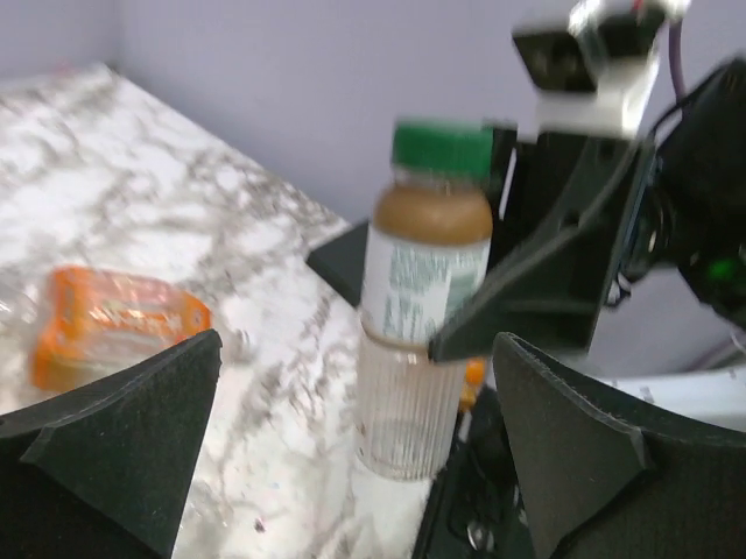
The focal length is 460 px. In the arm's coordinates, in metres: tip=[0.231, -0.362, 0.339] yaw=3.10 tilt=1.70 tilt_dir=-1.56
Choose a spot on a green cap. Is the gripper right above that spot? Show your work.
Green cap: at (447, 148)
Where the gripper would land: below the image
Offset right in the image ≈ 0.015 m
Offset up in the image ≈ 0.063 m
Image right, in the arm's axes = (cos(yaw), sin(yaw)) = (cos(3.10), sin(3.10)) = (-0.999, 0.042)
Image up, in the arm's axes = (-sin(yaw), cos(yaw)) = (-0.042, -0.999)
Move = offset right · image right + offset up · image up = 0.015 · (-0.999, 0.042) + 0.063 · (-0.042, -0.999) = (-0.018, -0.062) m
Goal = tip + move = (0.231, -0.362) + (-0.018, -0.062) = (0.213, -0.424) m
Distance to move = √((-0.018)² + (-0.062)²) = 0.065 m
Lined up (within 0.02 m)? 0.065 ≥ 0.02, so no
